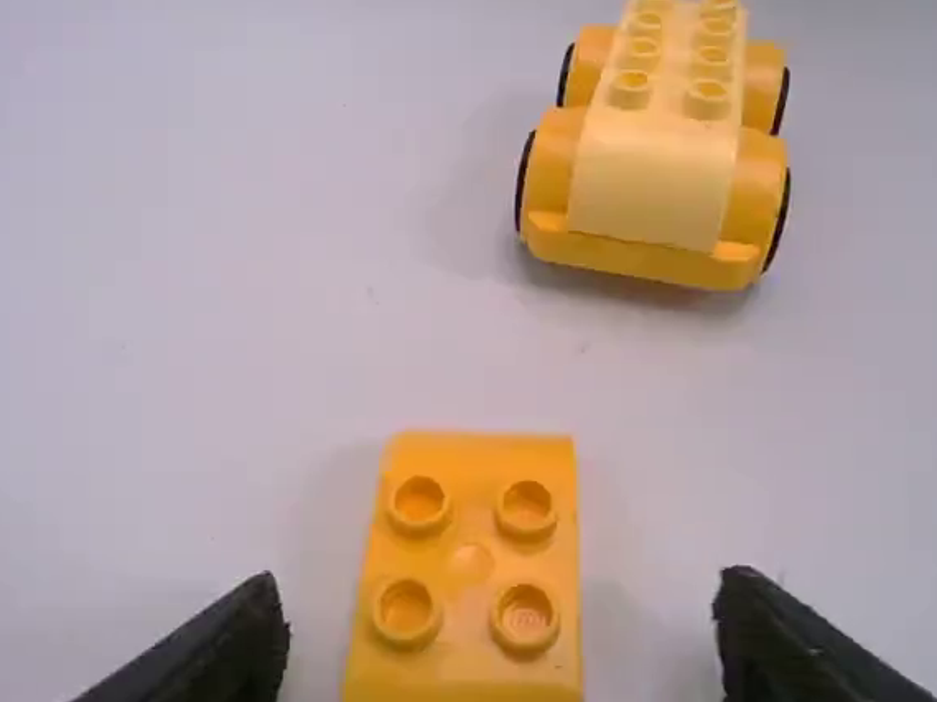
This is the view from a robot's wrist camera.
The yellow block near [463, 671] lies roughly 1.3 centimeters from the fingertips.
